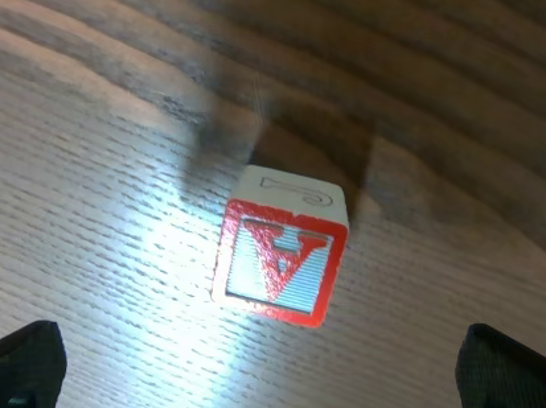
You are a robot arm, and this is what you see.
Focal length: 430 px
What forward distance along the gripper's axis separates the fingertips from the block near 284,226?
0.7in
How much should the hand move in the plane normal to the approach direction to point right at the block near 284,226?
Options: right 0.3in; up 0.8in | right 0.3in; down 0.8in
right 0.3in; up 0.8in
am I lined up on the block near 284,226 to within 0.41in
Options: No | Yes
No
